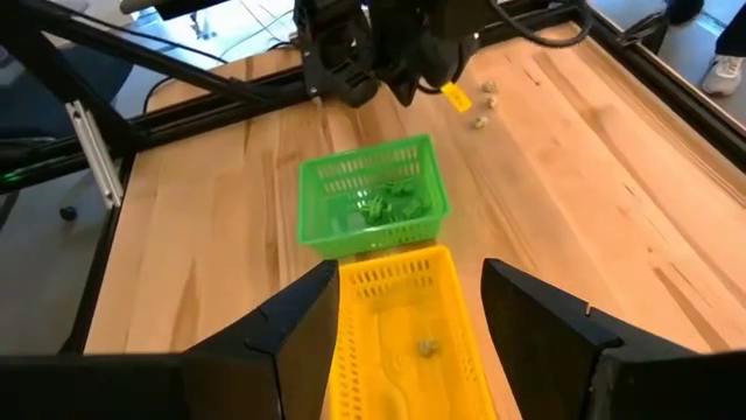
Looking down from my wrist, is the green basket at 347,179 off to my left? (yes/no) yes
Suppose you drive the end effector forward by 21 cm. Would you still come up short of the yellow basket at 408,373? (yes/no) no
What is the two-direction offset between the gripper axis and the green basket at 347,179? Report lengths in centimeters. left: 5.0 cm; down: 6.8 cm
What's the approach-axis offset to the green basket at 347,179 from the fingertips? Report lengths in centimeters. 33.8 cm
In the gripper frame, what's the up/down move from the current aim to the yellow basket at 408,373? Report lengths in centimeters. down: 19.6 cm
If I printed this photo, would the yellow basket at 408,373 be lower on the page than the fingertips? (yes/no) yes
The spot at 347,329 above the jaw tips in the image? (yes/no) no
